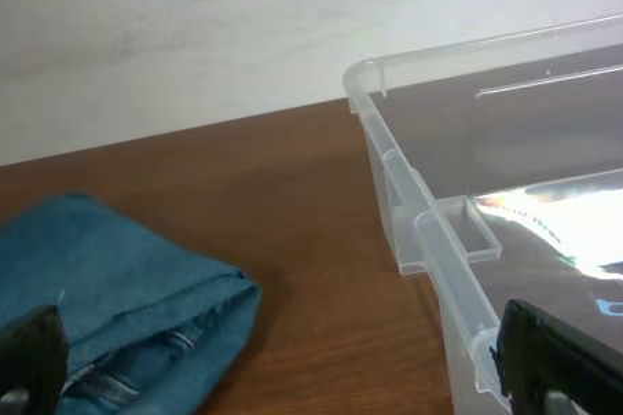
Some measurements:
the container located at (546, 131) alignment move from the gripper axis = 0.21 meters to the right, then 0.06 meters down.
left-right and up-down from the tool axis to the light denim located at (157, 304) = 0.08 meters to the left, then 0.12 meters down.
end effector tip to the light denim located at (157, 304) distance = 0.19 meters.
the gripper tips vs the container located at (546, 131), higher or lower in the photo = Lower.
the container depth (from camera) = 0.36 meters.
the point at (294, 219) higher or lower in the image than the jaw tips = Higher.
